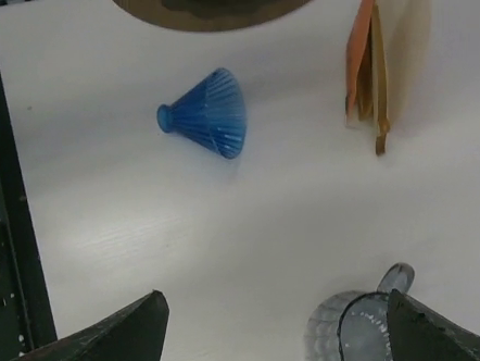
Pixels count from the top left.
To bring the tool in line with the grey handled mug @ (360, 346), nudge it right.
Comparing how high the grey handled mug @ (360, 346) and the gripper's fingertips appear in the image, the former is lower.
